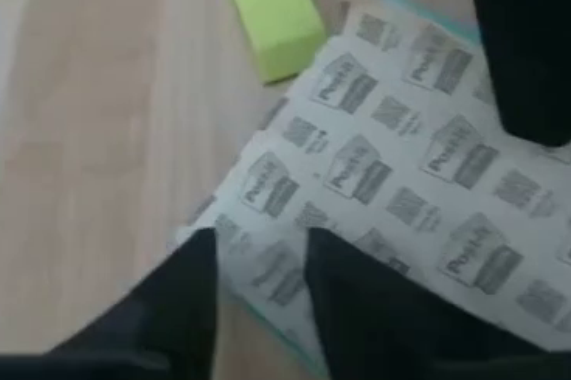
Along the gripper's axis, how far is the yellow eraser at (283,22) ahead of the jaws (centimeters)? 3.7 cm.
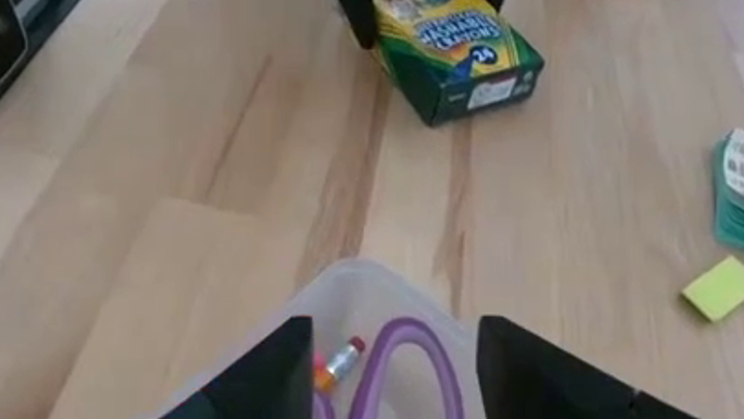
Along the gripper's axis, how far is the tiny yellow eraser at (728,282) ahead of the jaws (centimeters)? 16.2 cm.
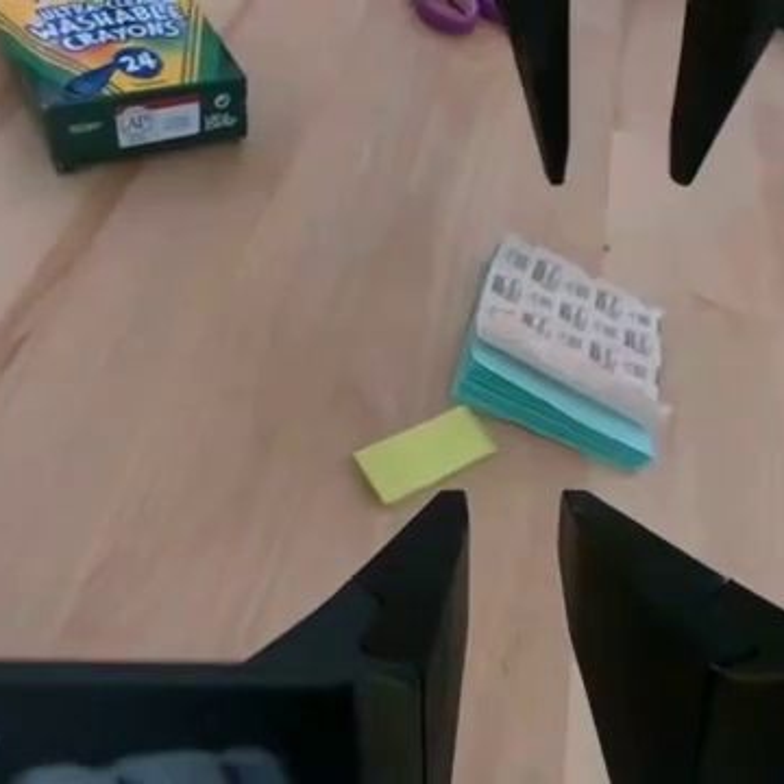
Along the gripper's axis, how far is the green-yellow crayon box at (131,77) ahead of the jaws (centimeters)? 16.5 cm.
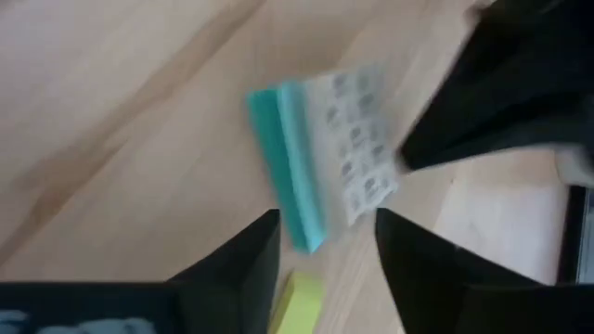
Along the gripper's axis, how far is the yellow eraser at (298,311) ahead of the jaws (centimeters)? 1.2 cm.
